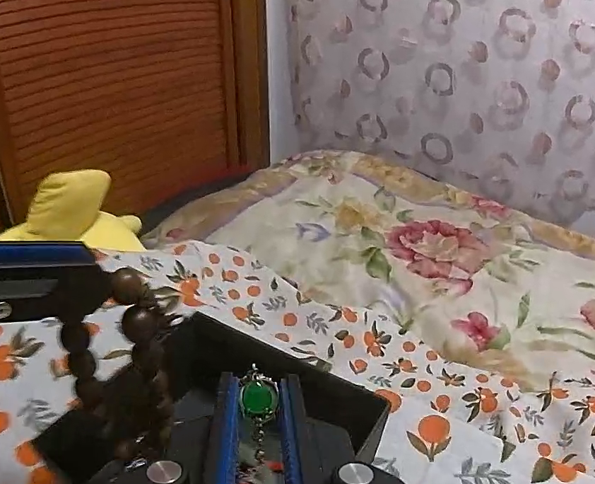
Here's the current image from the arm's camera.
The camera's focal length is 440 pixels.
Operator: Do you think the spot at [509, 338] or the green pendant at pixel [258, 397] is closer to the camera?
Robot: The nearer one is the green pendant at pixel [258, 397].
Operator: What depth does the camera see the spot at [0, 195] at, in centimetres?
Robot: 74.3 centimetres from the camera.
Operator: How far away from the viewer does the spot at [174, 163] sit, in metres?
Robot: I'd say 1.121 metres.
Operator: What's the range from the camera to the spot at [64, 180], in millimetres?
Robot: The camera is 531 millimetres from the spot at [64, 180].
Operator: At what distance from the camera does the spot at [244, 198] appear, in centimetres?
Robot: Looks like 110.0 centimetres.
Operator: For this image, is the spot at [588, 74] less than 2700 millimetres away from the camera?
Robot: yes
